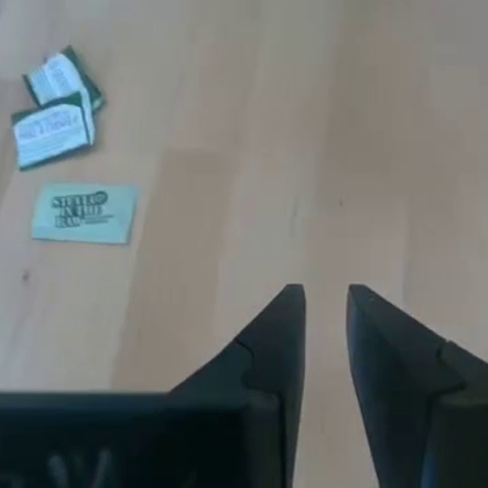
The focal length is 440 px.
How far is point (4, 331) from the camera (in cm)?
23.5
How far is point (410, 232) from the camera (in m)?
0.222
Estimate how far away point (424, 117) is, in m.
0.238
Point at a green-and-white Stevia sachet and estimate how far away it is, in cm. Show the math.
Position in the image: (58, 79)
Endpoints: (40, 105), (87, 74)
Span in the image = √((87 − 40)² + (105 − 74)²) = 56 px
Actual span ≈ 3.6 cm
Depth = focal length × actual span ÷ span in the image = 440 × 3.6 ÷ 56 = 28.3 cm
